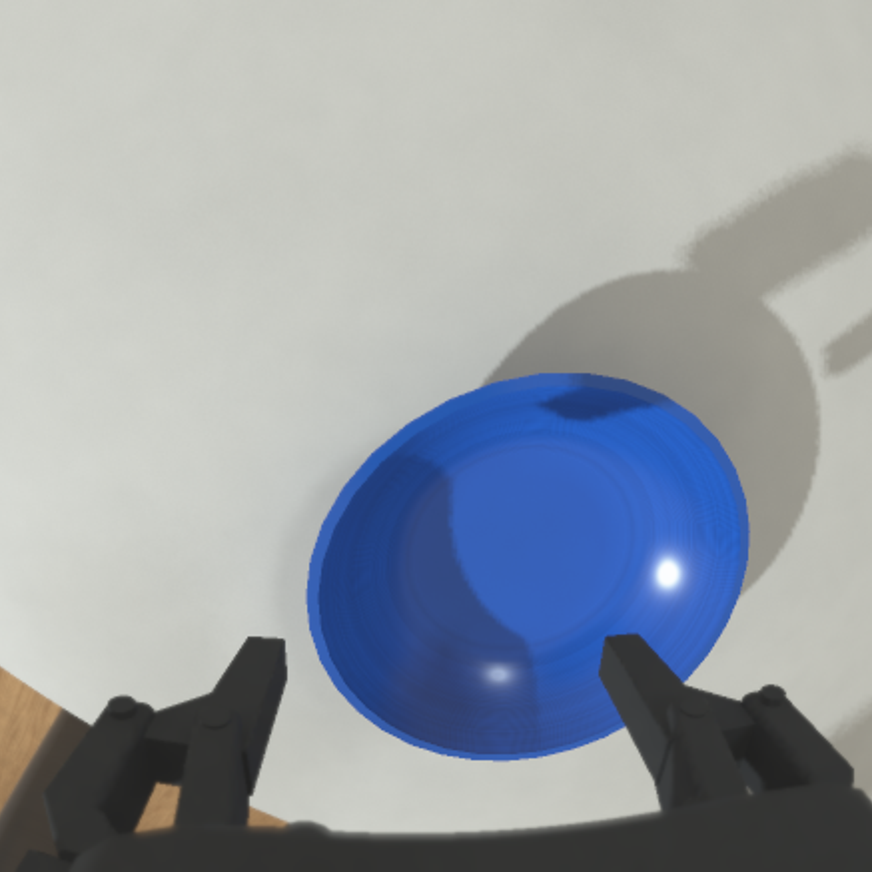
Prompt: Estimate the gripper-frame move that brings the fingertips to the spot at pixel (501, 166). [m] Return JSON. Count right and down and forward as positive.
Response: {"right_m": 0.017, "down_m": -0.103, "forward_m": 0.055}

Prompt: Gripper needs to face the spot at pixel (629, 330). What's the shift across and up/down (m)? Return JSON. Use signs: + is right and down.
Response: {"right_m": 0.054, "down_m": -0.061}

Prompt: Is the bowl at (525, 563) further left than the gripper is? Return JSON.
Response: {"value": false}

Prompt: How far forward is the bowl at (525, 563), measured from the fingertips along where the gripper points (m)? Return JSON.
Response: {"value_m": 0.063}

